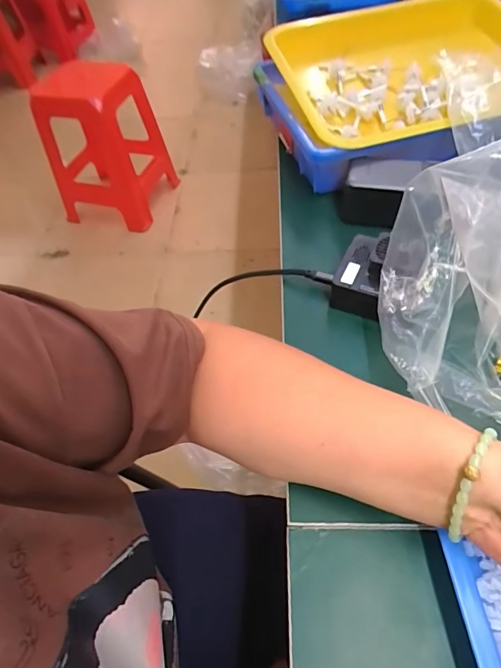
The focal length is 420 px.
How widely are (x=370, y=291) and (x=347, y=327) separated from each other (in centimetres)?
4.9

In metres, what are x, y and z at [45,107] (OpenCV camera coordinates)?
(-0.654, -0.722, 1.335)

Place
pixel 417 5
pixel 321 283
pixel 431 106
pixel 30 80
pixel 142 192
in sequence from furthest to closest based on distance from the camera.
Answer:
pixel 30 80 > pixel 142 192 > pixel 417 5 > pixel 431 106 > pixel 321 283

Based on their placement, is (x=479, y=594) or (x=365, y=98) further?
(x=365, y=98)

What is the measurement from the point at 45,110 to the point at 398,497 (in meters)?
1.553

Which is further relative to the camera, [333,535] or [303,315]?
[303,315]

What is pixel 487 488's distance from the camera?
0.673 feet

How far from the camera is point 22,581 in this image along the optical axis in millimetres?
214

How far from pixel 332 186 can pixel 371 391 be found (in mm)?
298

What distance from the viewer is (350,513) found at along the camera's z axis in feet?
0.938

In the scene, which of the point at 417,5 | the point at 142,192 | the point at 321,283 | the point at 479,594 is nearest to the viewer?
the point at 479,594

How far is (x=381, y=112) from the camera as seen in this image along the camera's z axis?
48.6cm

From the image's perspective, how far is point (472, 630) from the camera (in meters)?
0.242

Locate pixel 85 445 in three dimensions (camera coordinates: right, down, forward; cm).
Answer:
(-9.7, 6.6, 24.7)

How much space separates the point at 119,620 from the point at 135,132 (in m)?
1.665

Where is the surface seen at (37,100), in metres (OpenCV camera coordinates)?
(-0.680, -0.748, 1.339)

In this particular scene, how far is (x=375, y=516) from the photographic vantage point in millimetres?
284

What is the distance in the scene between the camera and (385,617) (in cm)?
25.3

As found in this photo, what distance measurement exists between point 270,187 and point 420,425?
139.0 cm

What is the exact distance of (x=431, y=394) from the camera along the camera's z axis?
27.8 cm

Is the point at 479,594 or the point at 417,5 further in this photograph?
the point at 417,5

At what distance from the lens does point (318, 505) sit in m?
0.289

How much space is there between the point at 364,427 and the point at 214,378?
105mm
